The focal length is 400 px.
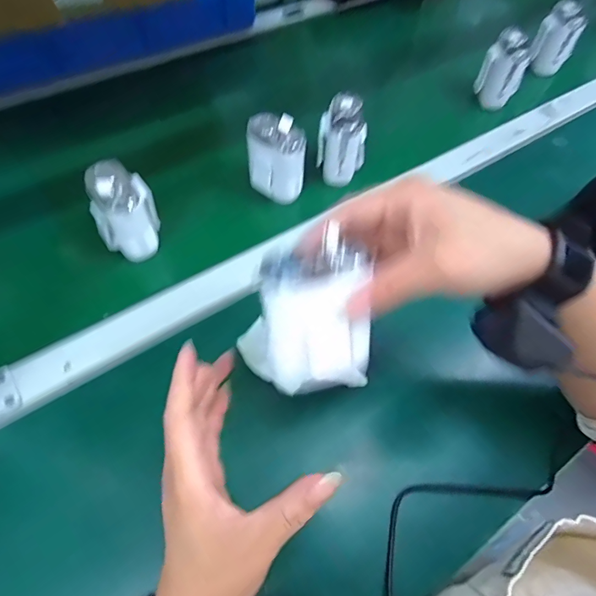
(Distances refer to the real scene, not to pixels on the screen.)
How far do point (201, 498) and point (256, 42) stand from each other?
0.812m

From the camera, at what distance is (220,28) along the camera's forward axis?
25.87 inches

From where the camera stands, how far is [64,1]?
0.476 m

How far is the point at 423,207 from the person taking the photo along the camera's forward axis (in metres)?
0.226

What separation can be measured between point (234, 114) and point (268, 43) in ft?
0.491

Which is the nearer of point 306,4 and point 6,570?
point 6,570

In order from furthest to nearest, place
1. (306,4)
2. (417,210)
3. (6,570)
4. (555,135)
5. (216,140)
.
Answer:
(216,140) → (306,4) → (555,135) → (6,570) → (417,210)

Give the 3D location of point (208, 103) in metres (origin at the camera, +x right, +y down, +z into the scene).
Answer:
(-0.181, -0.393, 0.795)

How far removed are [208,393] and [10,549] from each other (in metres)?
0.197

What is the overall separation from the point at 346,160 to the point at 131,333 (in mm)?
308

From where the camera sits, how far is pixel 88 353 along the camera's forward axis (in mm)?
375

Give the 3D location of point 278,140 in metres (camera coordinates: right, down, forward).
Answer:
(-0.022, -0.170, 0.428)

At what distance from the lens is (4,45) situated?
551mm

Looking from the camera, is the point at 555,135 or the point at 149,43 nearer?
the point at 555,135

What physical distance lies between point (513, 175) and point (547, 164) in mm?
49

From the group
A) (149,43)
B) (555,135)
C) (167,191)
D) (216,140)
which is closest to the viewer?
(167,191)

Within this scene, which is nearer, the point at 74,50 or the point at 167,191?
the point at 167,191

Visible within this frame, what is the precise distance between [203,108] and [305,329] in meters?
0.718

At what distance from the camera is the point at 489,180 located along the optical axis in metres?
0.661

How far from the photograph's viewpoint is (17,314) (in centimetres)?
54.6

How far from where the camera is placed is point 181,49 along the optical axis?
670 mm

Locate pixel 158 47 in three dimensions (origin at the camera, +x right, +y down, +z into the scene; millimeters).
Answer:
(-232, -414, 651)

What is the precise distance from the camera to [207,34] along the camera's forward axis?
0.660m
